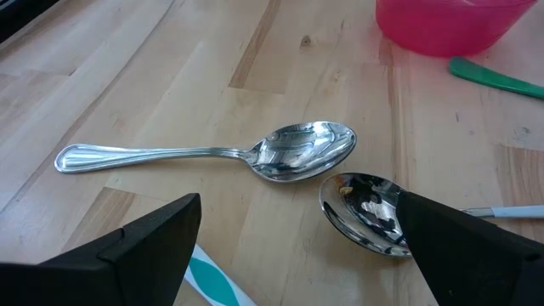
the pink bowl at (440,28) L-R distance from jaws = 0.109 metres right
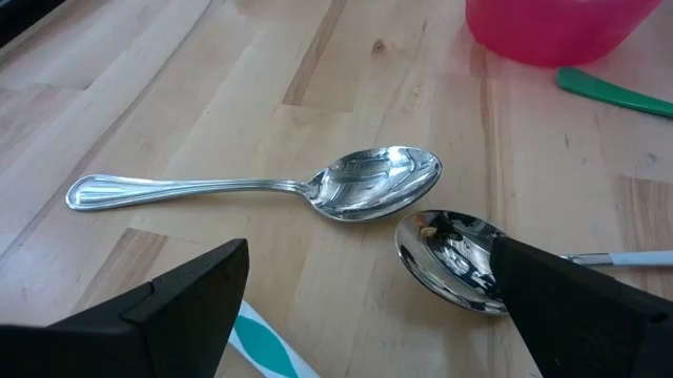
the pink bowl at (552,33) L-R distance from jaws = 0.113 metres right
